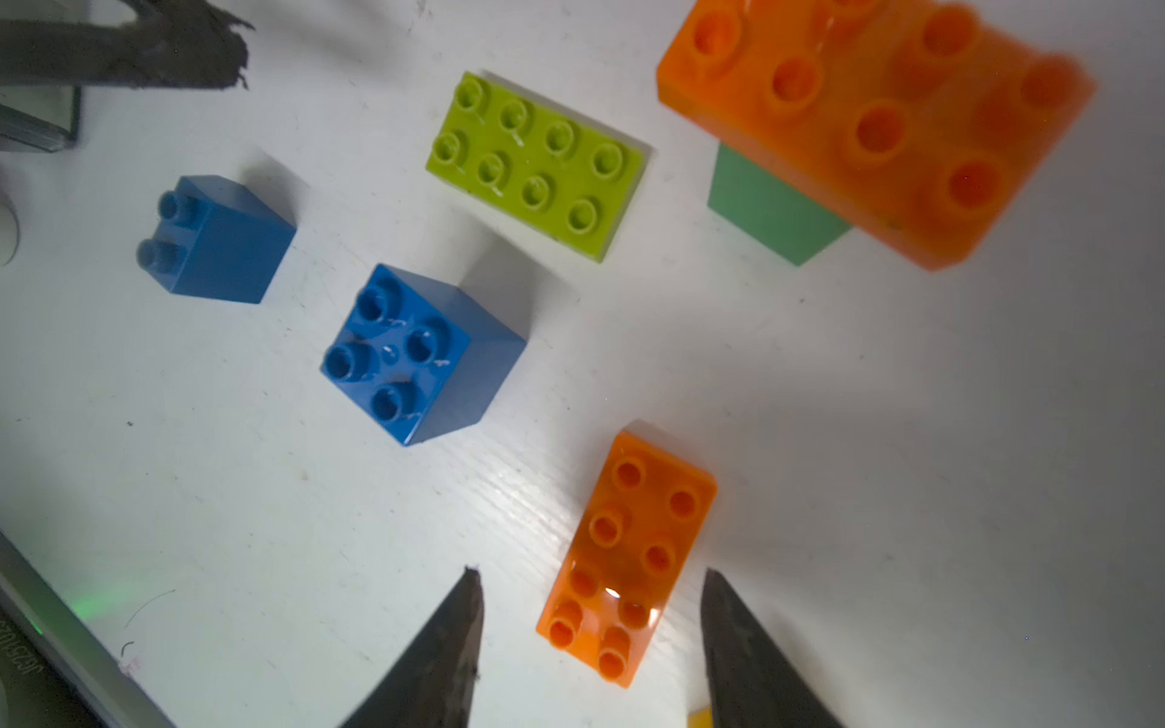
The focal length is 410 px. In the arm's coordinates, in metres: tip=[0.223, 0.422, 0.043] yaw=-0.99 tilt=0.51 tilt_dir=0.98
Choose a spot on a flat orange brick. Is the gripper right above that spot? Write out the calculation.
Flat orange brick: at (627, 558)
Going straight down, the gripper lands at: (602, 551)
Error right in the image ≈ 0.007 m
Error up in the image ≈ -0.001 m
Image right, in the arm's axes = (cos(yaw), sin(yaw)) = (cos(-0.99), sin(-0.99)) = (0.549, -0.836)
Image up, in the arm's axes = (-sin(yaw), cos(yaw)) = (0.836, 0.549)
Move = error right × image right + error up × image up = 0.007 × (0.549, -0.836) + (-0.001) × (0.836, 0.549) = (0.003, -0.006) m
New position = tip + move = (0.223, 0.422) + (0.003, -0.006) = (0.226, 0.416) m
Distance to move = √(0.003² + (-0.006)²) = 0.007 m
Lined up (within 0.02 m)? 0.007 < 0.02, so yes
